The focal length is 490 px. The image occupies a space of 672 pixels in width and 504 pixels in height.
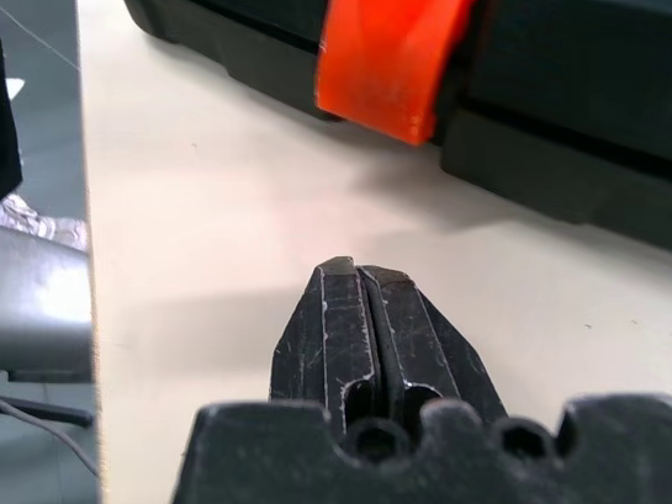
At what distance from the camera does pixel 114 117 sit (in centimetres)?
15.7

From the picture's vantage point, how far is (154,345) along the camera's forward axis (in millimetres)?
113

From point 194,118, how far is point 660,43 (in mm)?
124

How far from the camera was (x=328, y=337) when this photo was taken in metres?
0.068

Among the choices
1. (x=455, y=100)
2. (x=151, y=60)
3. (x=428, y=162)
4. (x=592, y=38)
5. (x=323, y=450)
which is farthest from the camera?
(x=151, y=60)

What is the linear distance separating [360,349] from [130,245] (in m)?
0.087

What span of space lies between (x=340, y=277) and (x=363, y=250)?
0.142 feet

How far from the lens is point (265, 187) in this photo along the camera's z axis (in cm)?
14.1

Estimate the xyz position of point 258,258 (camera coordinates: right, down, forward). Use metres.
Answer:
(-0.021, 0.002, 0.128)

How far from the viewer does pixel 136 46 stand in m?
0.180

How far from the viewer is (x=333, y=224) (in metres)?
0.133

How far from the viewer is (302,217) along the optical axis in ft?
0.443

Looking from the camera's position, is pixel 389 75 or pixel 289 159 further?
pixel 289 159

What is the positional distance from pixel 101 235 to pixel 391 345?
9.7 cm

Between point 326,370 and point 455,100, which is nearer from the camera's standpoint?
point 326,370

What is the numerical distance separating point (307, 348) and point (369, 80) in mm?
66

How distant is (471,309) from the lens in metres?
0.112

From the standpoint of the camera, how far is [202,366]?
0.110m

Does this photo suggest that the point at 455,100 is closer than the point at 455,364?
No

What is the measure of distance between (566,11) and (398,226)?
0.204ft

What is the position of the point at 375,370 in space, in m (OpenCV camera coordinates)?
(0.005, 0.015, 0.063)

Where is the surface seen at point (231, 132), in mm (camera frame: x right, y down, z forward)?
(-33, -38, 152)

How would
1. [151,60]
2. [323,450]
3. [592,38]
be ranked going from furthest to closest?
[151,60], [592,38], [323,450]
